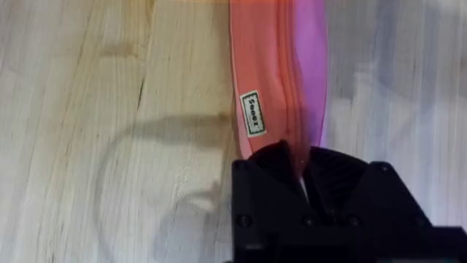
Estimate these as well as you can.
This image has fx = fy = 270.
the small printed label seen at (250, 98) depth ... 22 centimeters.
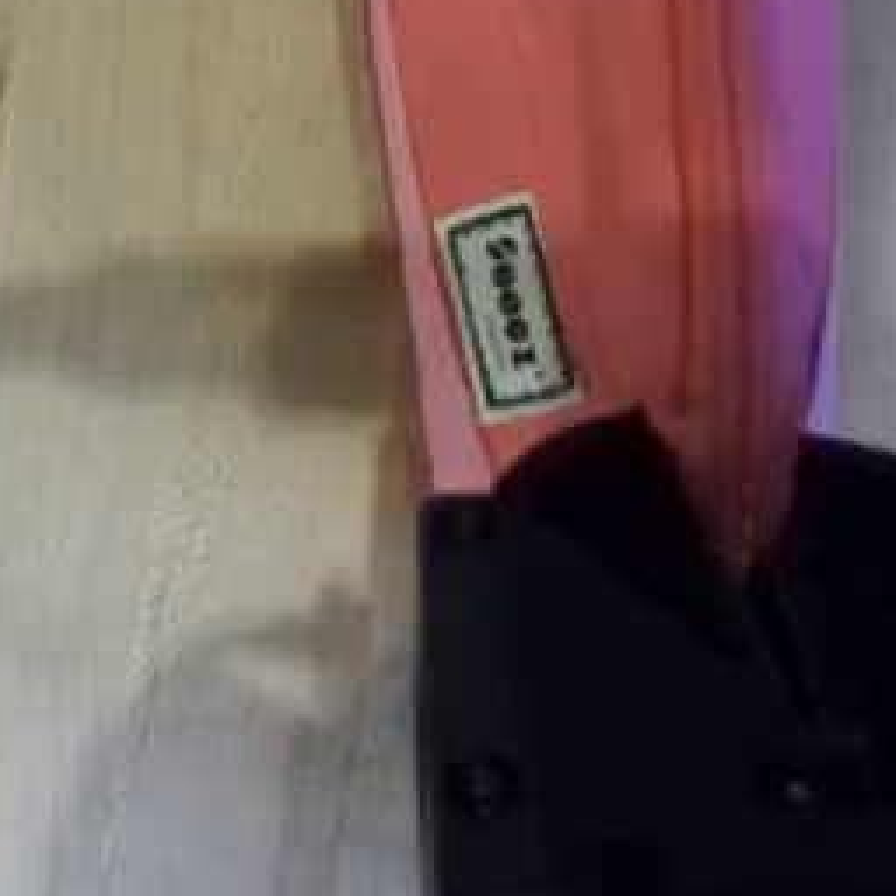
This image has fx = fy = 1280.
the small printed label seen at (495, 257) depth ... 21 centimeters.
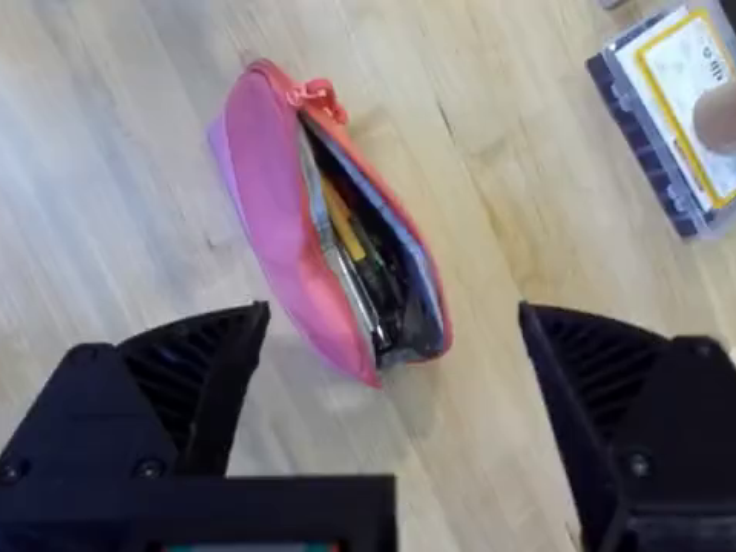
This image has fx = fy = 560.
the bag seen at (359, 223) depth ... 40 centimeters.
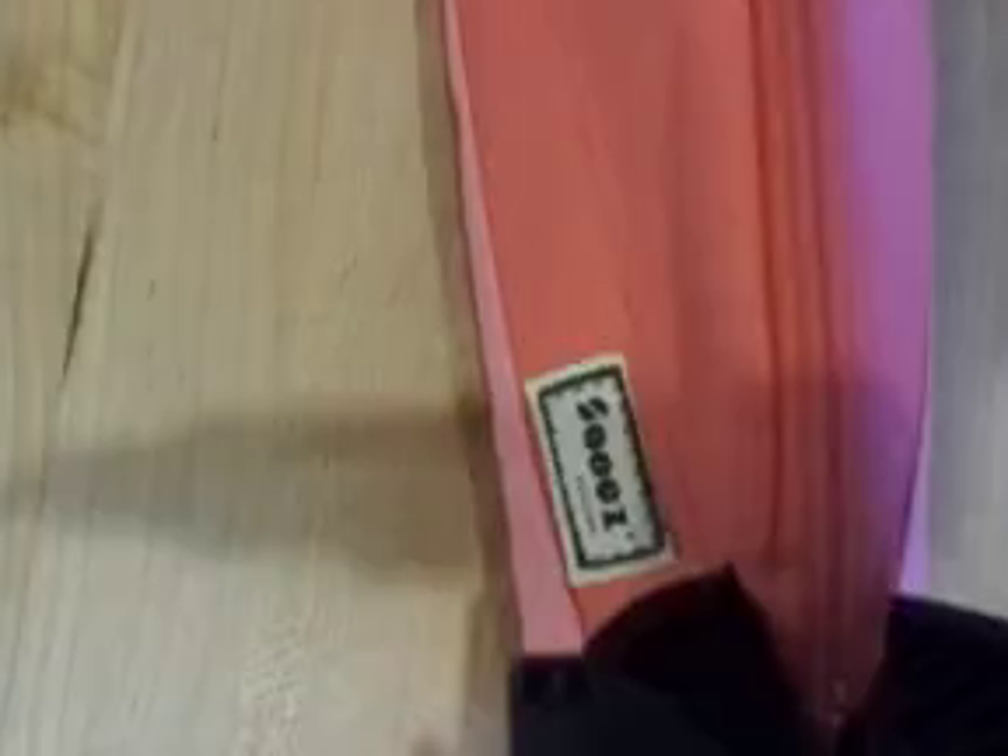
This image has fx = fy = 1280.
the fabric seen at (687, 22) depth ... 19 centimeters.
